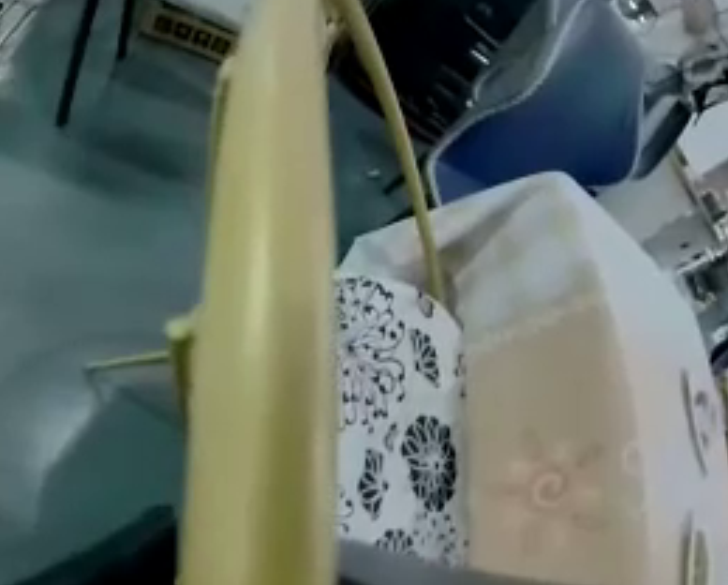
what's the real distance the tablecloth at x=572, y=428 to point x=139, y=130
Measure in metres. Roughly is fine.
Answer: 1.00
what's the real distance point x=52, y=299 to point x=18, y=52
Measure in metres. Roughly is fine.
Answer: 0.74
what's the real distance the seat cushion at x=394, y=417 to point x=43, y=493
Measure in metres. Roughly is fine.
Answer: 0.54
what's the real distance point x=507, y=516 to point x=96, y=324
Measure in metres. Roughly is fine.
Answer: 0.67
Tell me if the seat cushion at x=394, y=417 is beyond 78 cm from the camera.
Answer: no
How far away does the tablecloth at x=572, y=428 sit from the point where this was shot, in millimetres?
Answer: 398
